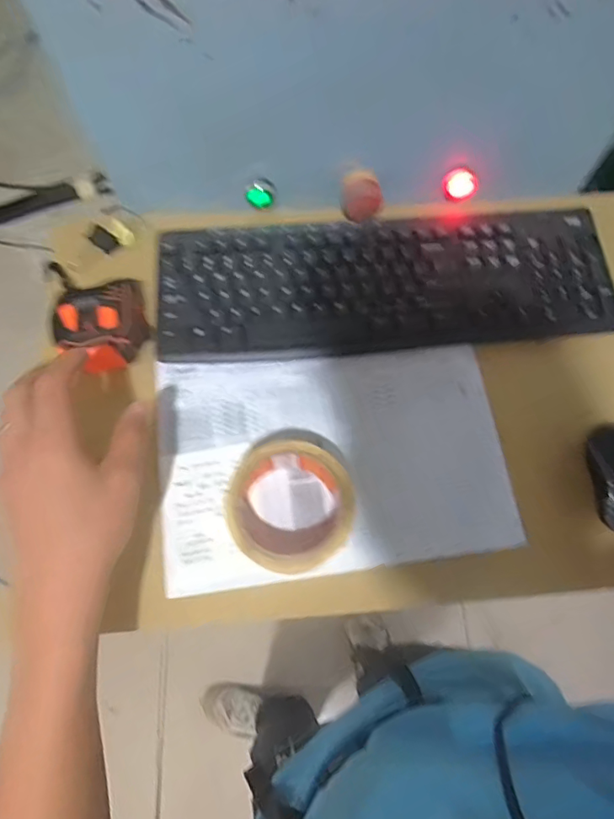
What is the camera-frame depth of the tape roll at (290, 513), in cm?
40.4
